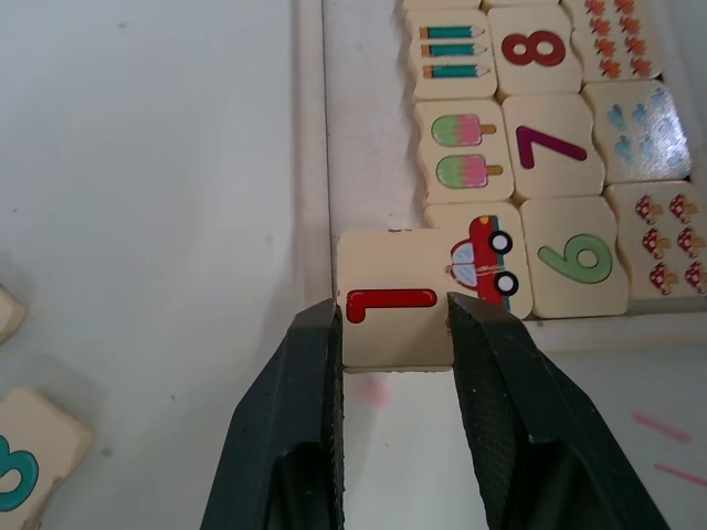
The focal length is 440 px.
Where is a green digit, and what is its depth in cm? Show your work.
Pixel: (568, 265)
Edges: (540, 258), (611, 258)
Apparent size = 611 - 540 = 71 px
True size: about 2.1 cm
Distance from the camera = focal length * true size / apparent size = 440 * 2.1 / 71 = 13.0 cm
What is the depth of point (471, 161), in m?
0.134
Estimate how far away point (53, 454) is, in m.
0.114
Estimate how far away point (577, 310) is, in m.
0.122
